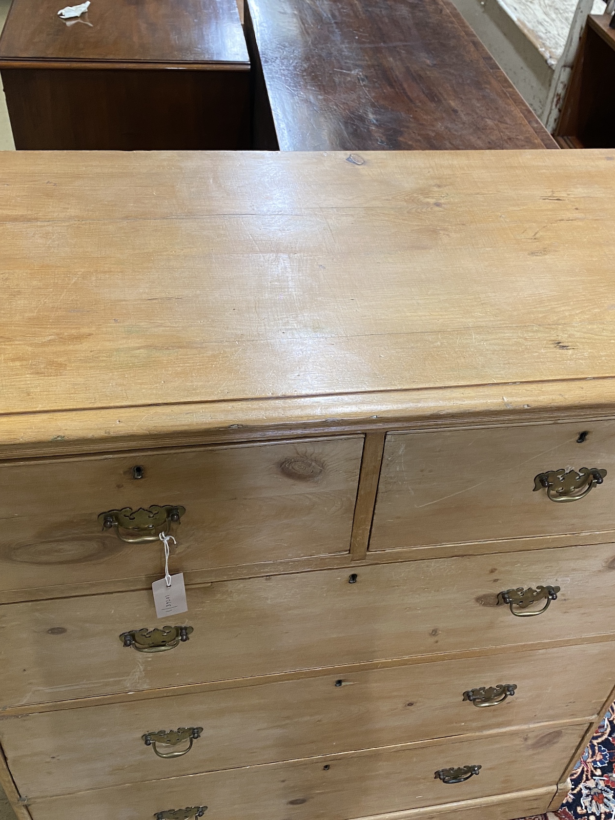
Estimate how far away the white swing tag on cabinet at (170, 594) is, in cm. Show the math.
Endpoints: (171, 575), (178, 613)
Actual size ≈ 4.4 cm
Size in pixels = √((178 − 171)² + (613 − 575)²) = 39 px
Focal length ≈ 790 px
Distance = focal length × actual size ÷ size in pixels = 790 × 4.4 ÷ 39 = 89.1 cm
